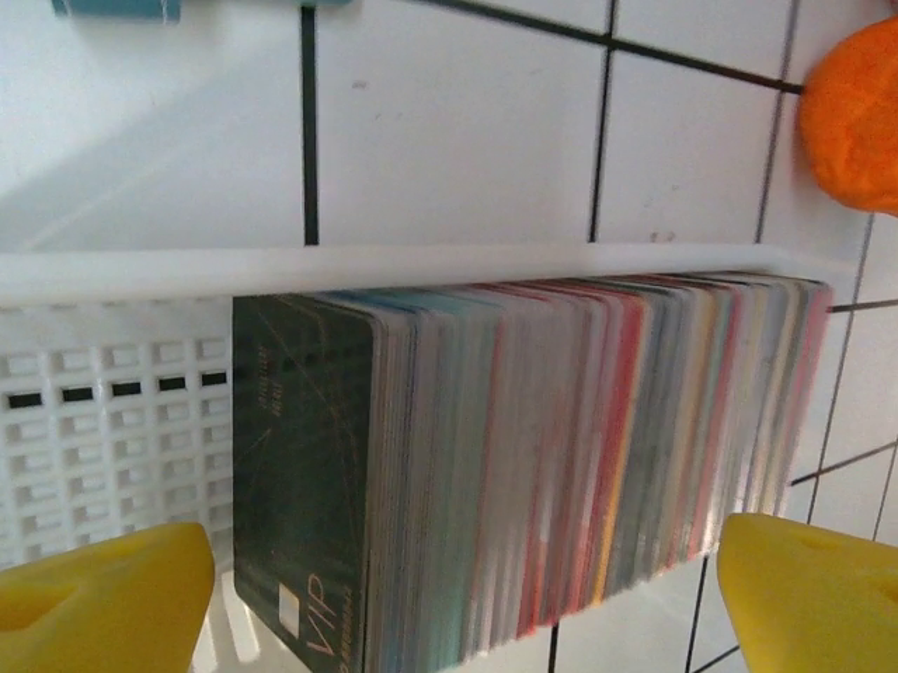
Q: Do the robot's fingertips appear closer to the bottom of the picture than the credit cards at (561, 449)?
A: Yes.
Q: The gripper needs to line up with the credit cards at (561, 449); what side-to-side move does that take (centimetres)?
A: 2.4 cm right, more or less.
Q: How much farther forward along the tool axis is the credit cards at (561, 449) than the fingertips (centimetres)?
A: Approx. 3.5 cm.
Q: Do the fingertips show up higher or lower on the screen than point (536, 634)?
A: The fingertips are higher in the picture.
